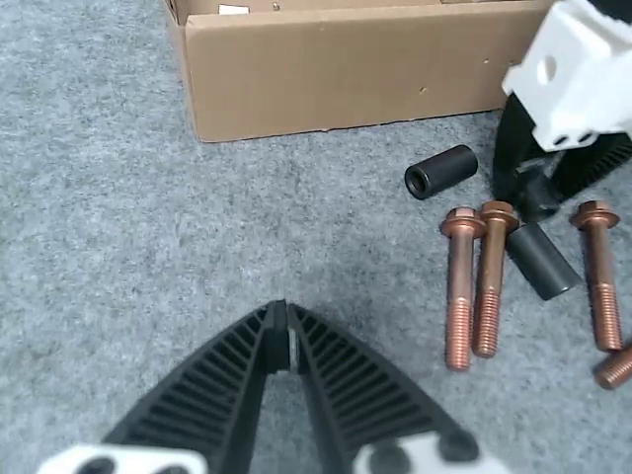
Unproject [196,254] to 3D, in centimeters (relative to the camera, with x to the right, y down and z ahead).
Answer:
(-4.7, 0.8, 19.1)

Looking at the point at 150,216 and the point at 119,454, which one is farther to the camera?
the point at 150,216

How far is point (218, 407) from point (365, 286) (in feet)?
0.37

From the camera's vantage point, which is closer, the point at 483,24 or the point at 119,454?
the point at 119,454

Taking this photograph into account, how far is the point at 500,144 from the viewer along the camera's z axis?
20.0 cm

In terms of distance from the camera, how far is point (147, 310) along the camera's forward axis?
0.18 meters

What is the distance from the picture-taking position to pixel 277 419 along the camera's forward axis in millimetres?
157

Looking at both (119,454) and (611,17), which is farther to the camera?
(611,17)

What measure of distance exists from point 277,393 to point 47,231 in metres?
0.12

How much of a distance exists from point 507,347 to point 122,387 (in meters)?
0.15

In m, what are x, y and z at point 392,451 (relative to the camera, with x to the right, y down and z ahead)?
(0.014, 0.036, 0.074)

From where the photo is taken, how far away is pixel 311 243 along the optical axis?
0.653 ft

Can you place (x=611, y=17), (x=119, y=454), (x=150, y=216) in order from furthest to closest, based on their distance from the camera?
(x=150, y=216), (x=611, y=17), (x=119, y=454)

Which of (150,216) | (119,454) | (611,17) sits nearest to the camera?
(119,454)

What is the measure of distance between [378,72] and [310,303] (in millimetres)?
110

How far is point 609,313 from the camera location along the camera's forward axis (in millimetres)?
191

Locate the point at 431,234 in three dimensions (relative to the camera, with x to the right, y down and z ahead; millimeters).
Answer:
(57, 0, 208)

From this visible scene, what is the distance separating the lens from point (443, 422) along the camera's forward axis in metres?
0.08

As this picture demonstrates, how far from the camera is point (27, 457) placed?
0.15 m

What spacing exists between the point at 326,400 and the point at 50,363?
12.4 centimetres

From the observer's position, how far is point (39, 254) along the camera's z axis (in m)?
0.18

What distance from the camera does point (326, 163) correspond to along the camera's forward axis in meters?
0.22

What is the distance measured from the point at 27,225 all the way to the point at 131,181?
0.04m
